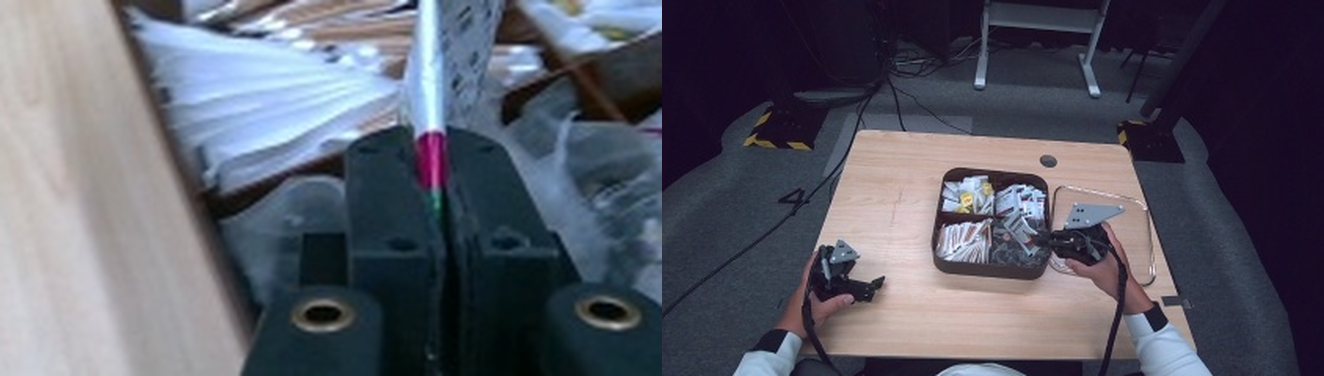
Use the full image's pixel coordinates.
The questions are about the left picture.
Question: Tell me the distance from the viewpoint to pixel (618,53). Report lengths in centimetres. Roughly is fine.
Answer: 24

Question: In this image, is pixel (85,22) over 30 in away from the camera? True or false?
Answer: false

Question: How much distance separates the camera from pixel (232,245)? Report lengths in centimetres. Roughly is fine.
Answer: 20

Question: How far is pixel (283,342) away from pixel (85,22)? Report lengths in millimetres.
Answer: 292

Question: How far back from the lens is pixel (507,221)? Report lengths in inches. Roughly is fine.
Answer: 3

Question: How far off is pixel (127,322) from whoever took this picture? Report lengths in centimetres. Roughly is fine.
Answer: 25

